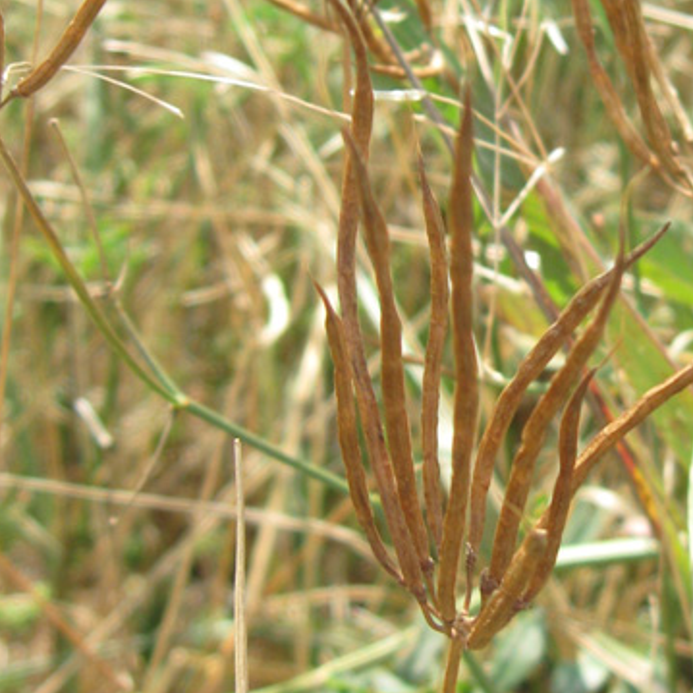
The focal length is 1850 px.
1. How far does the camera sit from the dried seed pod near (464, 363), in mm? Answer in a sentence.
The dried seed pod near (464, 363) sits 214 mm from the camera.
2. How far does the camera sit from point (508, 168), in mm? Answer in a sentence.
Point (508, 168) sits 316 mm from the camera.
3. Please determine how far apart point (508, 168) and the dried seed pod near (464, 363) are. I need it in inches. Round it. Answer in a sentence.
The estimated distance from the dried seed pod near (464, 363) to point (508, 168) is 4 in.
